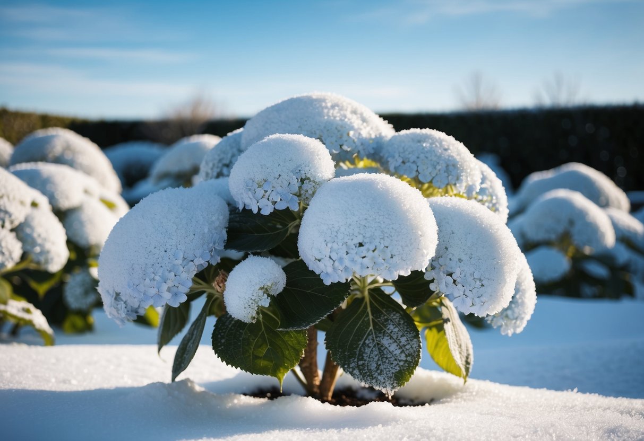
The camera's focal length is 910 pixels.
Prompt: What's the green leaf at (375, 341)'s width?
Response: 11.0 cm or so.

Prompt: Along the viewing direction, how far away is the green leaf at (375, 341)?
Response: Looks like 103.7 cm.

